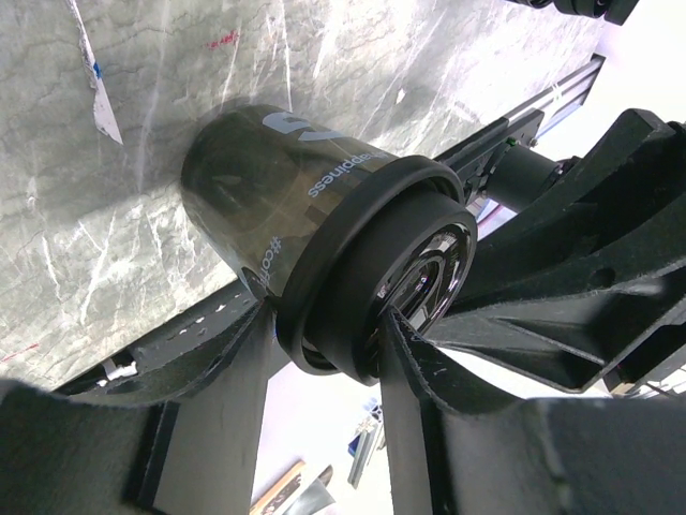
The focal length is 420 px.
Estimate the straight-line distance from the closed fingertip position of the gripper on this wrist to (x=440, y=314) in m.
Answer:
0.049

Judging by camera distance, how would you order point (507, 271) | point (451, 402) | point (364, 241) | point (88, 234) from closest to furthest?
point (451, 402) < point (364, 241) < point (88, 234) < point (507, 271)

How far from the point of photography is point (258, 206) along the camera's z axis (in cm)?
13.8

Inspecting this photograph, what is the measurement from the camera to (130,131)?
0.151 m

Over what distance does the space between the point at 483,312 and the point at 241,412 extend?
106 mm

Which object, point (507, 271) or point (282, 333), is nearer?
point (282, 333)

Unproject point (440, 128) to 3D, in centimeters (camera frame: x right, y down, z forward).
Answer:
(7.8, -10.4, 33.1)

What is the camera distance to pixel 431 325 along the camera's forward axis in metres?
0.170

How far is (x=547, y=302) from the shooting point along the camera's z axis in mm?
153

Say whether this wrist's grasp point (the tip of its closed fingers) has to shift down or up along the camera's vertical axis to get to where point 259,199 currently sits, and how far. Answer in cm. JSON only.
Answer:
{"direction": "up", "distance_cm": 3.8}

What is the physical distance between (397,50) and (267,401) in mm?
294

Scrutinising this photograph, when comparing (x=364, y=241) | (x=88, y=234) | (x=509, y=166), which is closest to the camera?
(x=364, y=241)

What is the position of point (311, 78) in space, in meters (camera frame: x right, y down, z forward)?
(-0.015, -0.087, 0.202)

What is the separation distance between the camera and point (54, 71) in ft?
0.407

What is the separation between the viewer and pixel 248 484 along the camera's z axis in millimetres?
107

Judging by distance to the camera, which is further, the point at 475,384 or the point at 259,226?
the point at 259,226

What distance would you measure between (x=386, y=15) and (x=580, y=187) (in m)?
0.130

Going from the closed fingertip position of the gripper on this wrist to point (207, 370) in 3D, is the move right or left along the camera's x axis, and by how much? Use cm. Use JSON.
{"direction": "left", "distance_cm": 2.1}

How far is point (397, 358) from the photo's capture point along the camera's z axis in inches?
3.66

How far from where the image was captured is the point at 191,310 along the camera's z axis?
0.762 feet

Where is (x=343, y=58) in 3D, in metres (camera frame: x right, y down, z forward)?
(0.001, -0.101, 0.210)

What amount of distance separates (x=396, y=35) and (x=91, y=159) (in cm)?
16.9

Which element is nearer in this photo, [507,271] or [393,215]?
[393,215]

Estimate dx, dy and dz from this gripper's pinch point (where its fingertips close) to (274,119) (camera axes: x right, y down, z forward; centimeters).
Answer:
(-2.0, -7.2, 1.2)

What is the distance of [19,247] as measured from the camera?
14.5 centimetres

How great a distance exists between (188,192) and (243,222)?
0.143ft

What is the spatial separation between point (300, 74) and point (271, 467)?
1.461 ft
